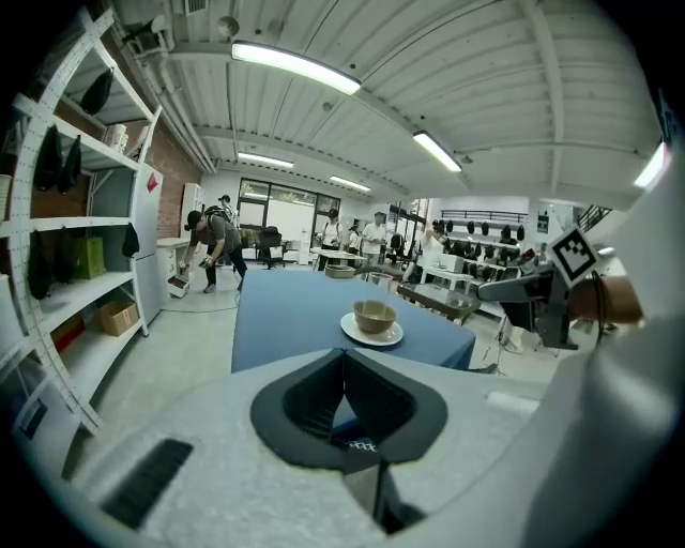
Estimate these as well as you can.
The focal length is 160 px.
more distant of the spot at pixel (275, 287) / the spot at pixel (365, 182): the spot at pixel (365, 182)
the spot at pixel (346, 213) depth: 553 cm
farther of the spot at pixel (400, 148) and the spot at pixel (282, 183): the spot at pixel (282, 183)
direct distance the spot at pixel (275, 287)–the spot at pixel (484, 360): 217 cm
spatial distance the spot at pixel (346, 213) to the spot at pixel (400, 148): 318 cm
